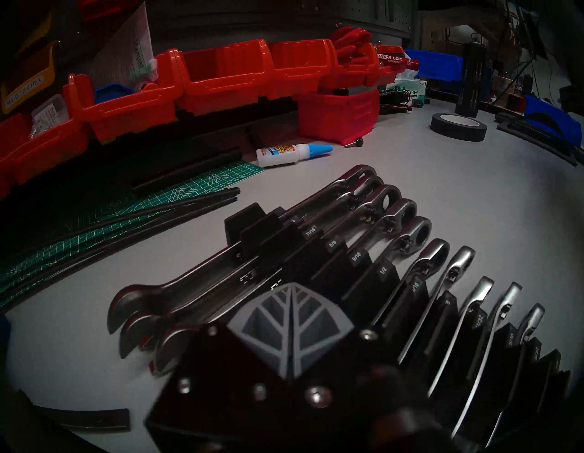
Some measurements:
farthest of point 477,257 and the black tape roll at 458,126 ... The black tape roll at 458,126
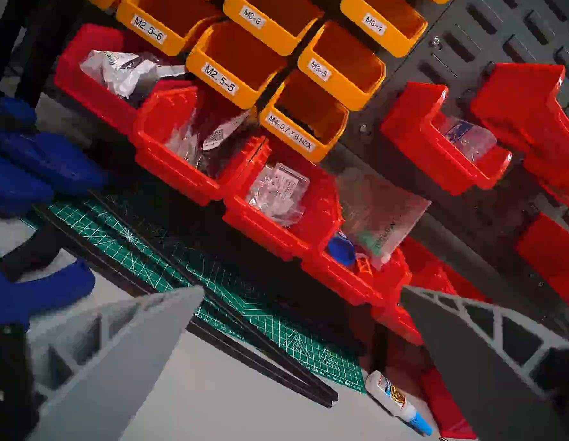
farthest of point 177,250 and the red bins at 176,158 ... Point 177,250
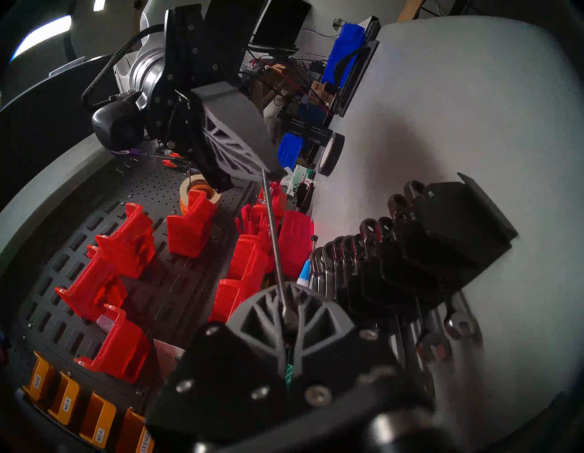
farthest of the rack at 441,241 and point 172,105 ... Point 172,105
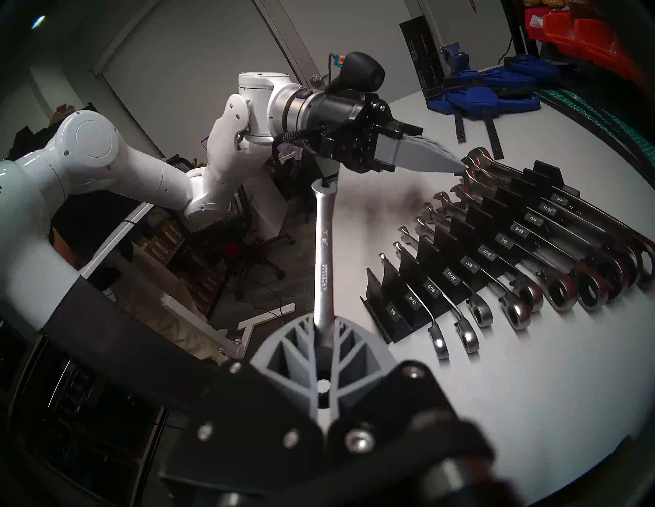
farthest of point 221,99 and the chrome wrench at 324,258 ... Point 221,99
